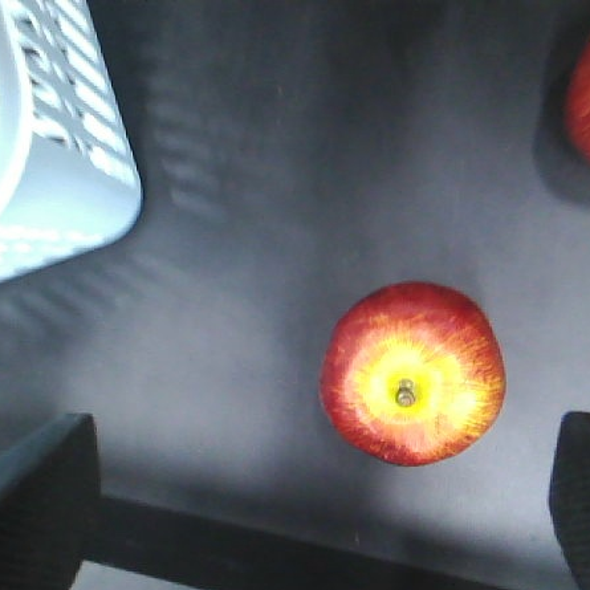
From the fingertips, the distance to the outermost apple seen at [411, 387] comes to 0.125m.
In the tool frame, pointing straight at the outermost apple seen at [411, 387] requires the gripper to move down.
